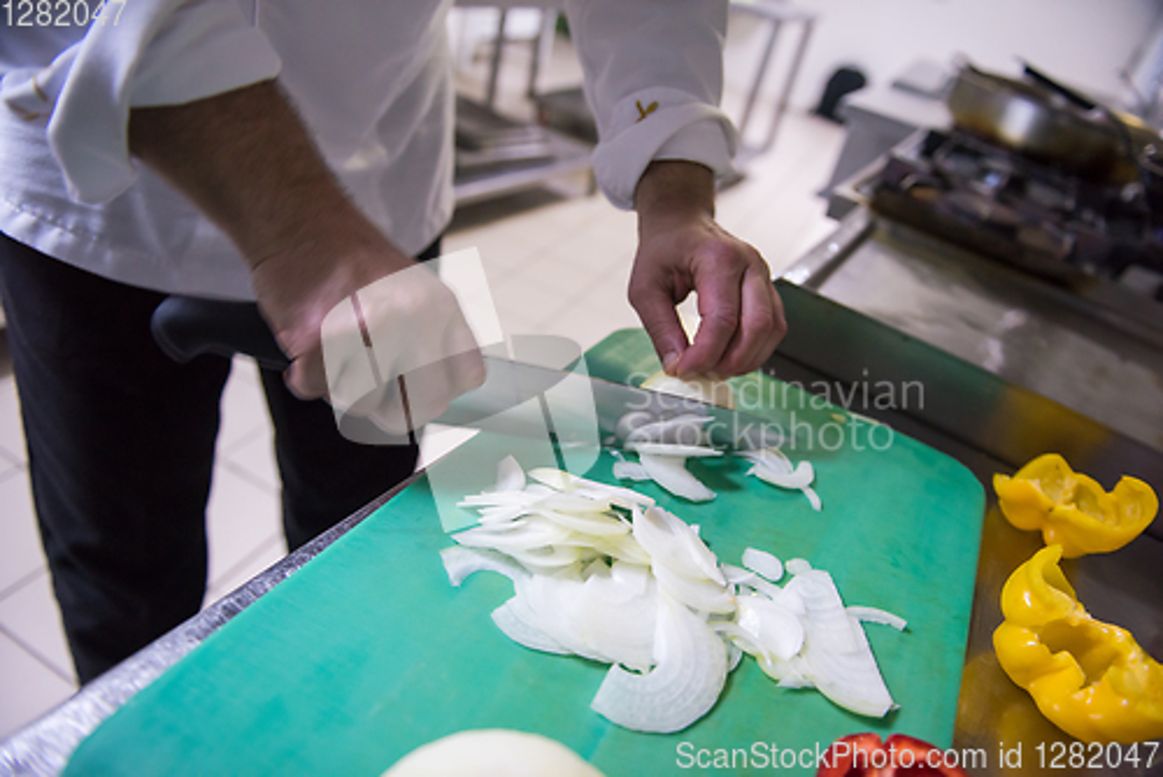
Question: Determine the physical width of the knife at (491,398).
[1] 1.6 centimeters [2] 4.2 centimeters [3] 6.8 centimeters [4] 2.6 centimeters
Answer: 2

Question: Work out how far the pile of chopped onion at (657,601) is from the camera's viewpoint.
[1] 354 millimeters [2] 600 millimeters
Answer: 1

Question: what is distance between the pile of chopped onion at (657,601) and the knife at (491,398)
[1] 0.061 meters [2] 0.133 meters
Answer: 2

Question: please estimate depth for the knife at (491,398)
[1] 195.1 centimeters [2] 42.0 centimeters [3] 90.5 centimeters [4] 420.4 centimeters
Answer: 2

